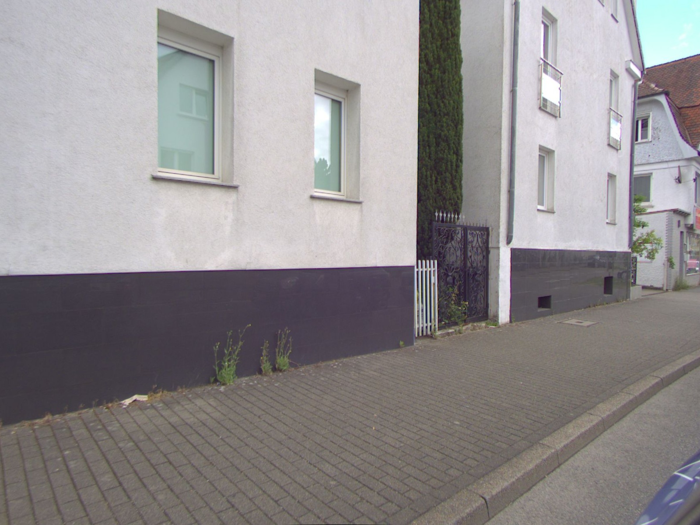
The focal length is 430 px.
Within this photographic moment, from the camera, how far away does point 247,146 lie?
4567mm

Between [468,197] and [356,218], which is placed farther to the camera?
[468,197]

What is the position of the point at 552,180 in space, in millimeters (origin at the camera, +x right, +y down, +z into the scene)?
(4728, -1844, 10245)

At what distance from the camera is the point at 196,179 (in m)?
4.15

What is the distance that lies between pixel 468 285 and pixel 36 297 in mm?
6607

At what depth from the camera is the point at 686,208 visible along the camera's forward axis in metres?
19.6

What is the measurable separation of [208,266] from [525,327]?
6.18 metres

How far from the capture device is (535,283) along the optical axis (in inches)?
374

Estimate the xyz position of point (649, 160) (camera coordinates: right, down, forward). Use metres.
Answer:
(14.83, -4.88, 21.89)

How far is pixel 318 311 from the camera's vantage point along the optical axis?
525cm

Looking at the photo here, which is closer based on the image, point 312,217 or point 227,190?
point 227,190

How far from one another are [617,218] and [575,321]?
590 cm

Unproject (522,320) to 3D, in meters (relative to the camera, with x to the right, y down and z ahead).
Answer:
(3.50, 1.14, 8.94)

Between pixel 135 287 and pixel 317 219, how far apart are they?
218cm

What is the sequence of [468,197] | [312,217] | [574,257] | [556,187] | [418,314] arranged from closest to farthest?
[312,217], [418,314], [468,197], [556,187], [574,257]

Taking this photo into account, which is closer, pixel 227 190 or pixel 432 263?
pixel 227 190

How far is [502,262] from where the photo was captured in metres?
8.54

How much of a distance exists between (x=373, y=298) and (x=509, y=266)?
403 centimetres

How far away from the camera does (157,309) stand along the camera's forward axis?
394cm

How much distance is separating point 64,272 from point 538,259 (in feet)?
29.1

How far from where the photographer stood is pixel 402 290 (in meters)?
6.32

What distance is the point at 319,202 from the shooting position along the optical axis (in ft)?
17.2

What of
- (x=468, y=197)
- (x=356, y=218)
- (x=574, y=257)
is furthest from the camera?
(x=574, y=257)
